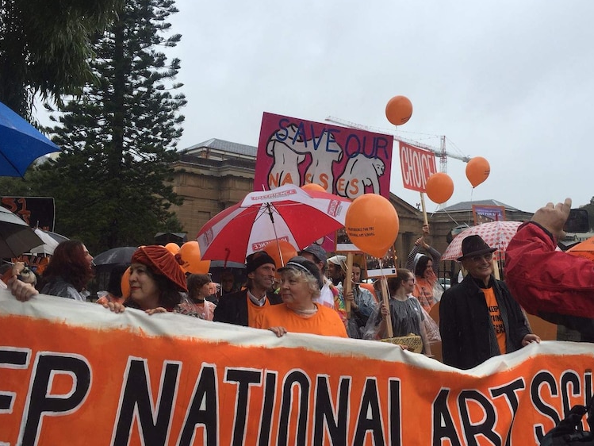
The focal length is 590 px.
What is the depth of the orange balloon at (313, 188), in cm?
644.1
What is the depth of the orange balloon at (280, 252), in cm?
554.3
